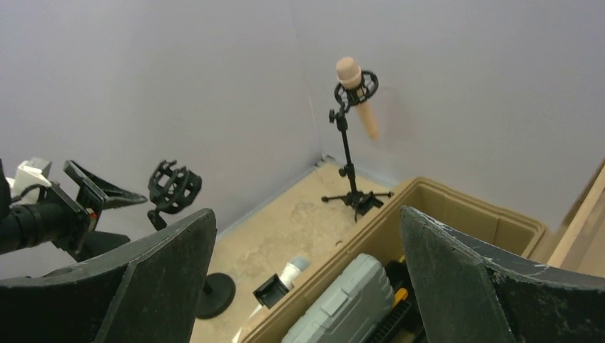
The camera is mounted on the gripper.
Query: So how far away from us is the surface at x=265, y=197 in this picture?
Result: 0.988 metres.
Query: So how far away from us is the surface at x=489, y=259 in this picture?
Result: 0.084 metres.
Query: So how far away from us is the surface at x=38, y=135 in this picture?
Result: 0.587 metres.
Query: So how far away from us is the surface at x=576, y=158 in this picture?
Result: 0.484 metres.
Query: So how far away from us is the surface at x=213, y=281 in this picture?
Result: 0.719 metres.
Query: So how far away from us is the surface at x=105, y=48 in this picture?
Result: 0.606 metres.
